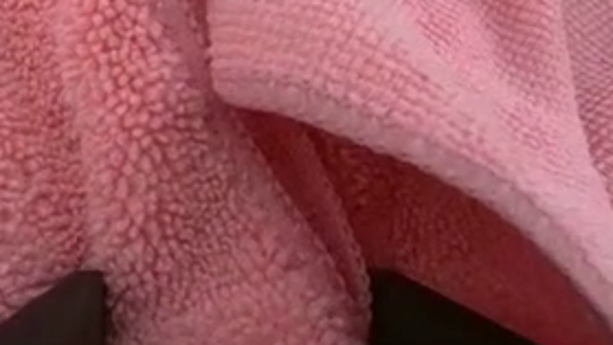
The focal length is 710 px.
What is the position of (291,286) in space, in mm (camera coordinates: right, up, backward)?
(-2, -15, -98)

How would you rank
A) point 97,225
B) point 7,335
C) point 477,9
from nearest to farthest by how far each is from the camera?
1. point 7,335
2. point 97,225
3. point 477,9

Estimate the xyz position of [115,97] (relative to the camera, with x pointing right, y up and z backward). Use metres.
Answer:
(-0.027, 0.010, -0.097)

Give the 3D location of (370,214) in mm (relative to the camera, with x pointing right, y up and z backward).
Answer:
(9, -6, -107)

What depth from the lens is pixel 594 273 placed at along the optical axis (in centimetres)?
8.3

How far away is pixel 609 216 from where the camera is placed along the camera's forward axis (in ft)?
0.330

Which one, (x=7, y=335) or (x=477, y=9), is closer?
(x=7, y=335)

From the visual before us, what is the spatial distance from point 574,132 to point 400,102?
43 millimetres

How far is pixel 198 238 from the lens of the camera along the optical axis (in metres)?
0.098

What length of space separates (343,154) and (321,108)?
24 millimetres

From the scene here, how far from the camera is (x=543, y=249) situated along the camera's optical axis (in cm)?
8.4

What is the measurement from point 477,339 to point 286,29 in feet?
0.139

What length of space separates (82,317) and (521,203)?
5.3 centimetres

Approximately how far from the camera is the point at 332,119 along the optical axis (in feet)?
0.277

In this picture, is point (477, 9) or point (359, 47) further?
point (477, 9)

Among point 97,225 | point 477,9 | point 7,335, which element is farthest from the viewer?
point 477,9

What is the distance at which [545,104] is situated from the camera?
11.2 centimetres

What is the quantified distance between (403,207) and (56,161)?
0.051m

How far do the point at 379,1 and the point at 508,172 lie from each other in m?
0.028

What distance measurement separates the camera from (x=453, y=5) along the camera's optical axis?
4.51 inches

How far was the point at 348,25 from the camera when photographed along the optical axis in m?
0.087

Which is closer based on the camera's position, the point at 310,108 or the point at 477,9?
the point at 310,108

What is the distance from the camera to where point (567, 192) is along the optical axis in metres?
0.092
